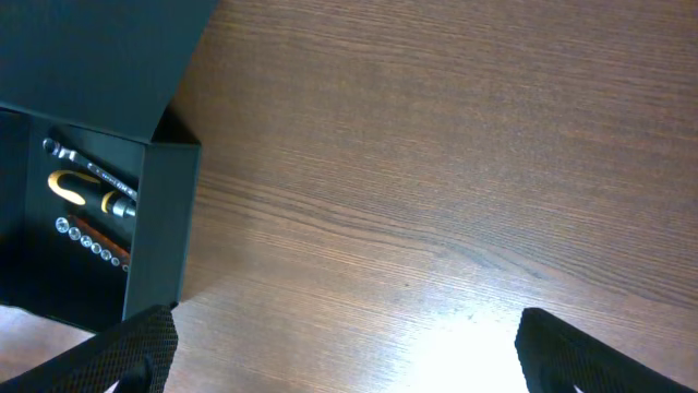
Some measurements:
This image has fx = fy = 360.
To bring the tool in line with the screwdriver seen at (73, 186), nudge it left.
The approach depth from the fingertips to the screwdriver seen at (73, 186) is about 25.3 centimetres.
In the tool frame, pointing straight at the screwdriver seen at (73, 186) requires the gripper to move down.
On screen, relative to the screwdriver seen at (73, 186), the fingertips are lower.
